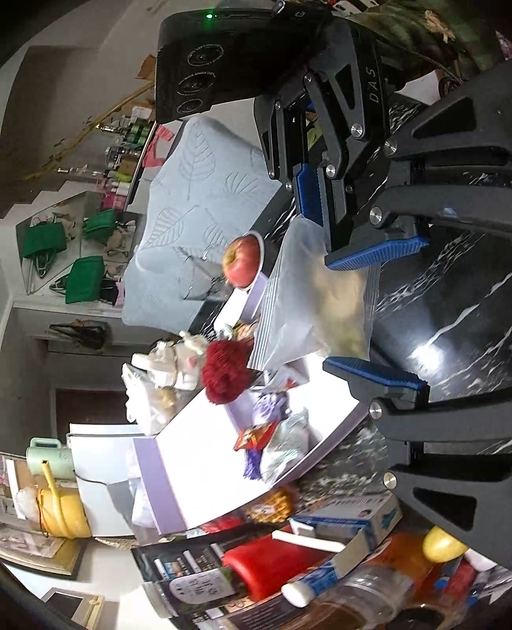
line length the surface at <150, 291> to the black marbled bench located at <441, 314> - 96 centimeters
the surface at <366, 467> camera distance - 23 centimeters
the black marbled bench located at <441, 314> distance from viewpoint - 19 centimeters
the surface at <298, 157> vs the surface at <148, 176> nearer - The surface at <298, 157>
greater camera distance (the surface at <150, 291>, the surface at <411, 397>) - The surface at <150, 291>
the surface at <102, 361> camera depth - 266 centimeters
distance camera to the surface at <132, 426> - 87 centimeters
